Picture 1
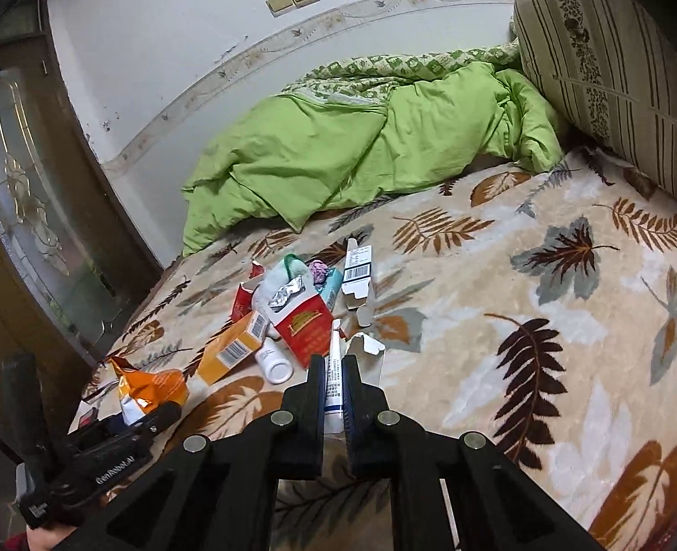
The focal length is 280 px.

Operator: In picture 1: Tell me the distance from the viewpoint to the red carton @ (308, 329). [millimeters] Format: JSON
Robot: {"result_mm": 270}
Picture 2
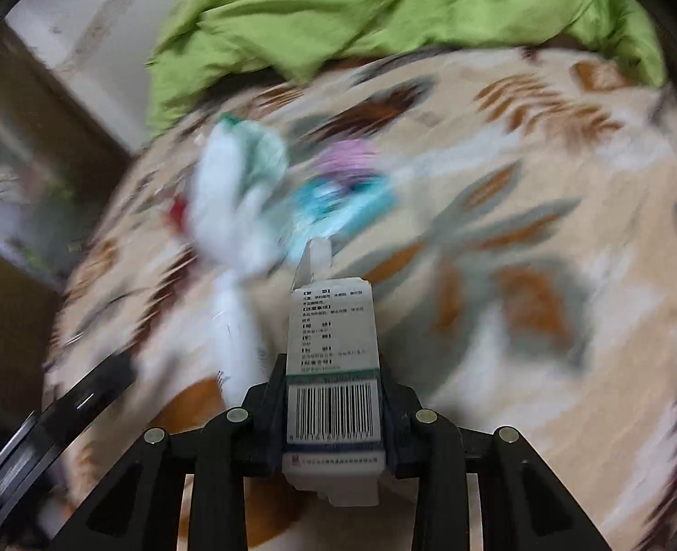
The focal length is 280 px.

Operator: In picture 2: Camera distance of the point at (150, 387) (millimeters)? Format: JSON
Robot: {"result_mm": 162}
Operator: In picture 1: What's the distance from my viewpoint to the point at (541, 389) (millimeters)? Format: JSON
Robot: {"result_mm": 154}
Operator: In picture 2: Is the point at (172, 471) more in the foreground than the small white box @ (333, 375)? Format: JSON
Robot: {"result": true}
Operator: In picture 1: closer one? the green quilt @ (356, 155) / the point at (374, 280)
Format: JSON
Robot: {"result": "point at (374, 280)"}
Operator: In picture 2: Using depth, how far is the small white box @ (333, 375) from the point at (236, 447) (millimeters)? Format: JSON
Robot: {"result_mm": 41}
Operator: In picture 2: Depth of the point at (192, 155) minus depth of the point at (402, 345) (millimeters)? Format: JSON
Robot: {"result_mm": 219}
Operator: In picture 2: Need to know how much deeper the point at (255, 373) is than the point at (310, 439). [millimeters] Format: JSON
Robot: {"result_mm": 46}
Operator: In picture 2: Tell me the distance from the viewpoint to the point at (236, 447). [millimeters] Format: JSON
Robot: {"result_mm": 64}
